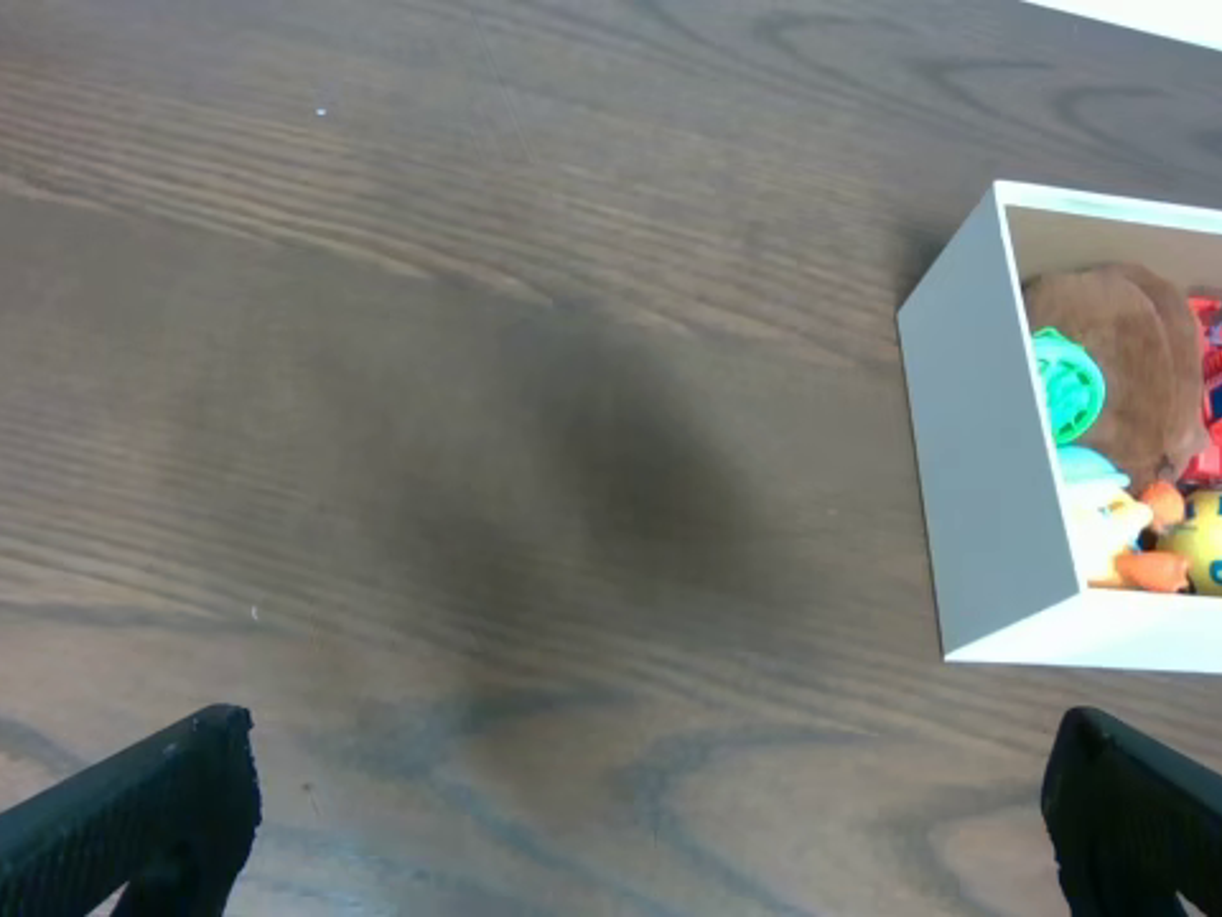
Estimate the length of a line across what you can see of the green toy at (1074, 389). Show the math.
True size ≈ 4.3 cm
Opposite edges: (1060, 335), (1085, 431)
Size in the image = √((1085 − 1060)² + (431 − 335)²) = 99 px
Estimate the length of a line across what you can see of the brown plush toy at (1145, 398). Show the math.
True size ≈ 9.8 cm
Opposite edges: (1091, 271), (1178, 475)
Size in the image = √((1178 − 1091)² + (475 − 271)²) = 222 px
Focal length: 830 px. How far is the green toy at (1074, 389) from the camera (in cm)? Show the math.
Distance from the camera = focal length × true size ÷ size in the image = 830 × 4.3 ÷ 99 = 36.1 cm
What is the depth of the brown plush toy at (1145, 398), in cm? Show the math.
Distance from the camera = focal length × true size ÷ size in the image = 830 × 9.8 ÷ 222 = 36.6 cm
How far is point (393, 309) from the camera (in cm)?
40.0
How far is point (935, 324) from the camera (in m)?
0.400
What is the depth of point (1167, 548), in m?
0.361
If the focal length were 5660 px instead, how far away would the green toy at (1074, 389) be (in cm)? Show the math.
Distance from the camera = focal length × true size ÷ size in the image = 5660 × 4.3 ÷ 99 = 245.8 cm
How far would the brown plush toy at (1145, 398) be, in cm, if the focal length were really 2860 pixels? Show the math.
Distance from the camera = focal length × true size ÷ size in the image = 2860 × 9.8 ÷ 222 = 126.3 cm
